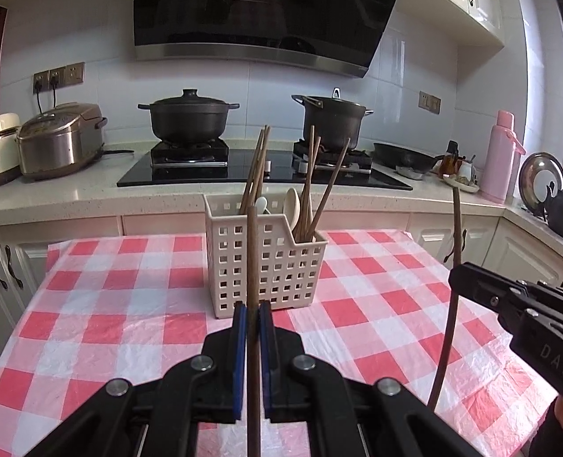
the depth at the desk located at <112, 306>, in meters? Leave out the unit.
0.328
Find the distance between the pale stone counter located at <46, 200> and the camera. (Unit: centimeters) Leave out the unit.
43.8
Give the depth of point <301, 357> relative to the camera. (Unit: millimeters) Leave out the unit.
78
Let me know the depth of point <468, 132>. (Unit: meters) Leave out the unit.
1.240
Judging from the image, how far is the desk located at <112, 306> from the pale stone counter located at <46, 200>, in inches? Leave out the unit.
13.7
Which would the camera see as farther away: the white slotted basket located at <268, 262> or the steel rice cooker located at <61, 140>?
steel rice cooker
